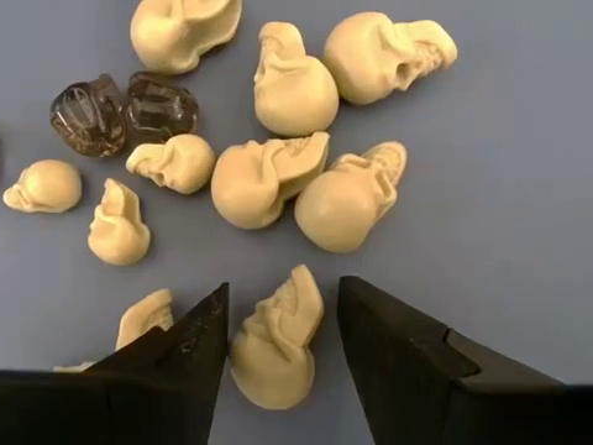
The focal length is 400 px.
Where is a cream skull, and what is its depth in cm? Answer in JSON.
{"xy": [383, 53], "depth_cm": 10.1}
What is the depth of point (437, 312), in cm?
10.2
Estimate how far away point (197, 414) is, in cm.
6.7
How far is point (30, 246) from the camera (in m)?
0.121
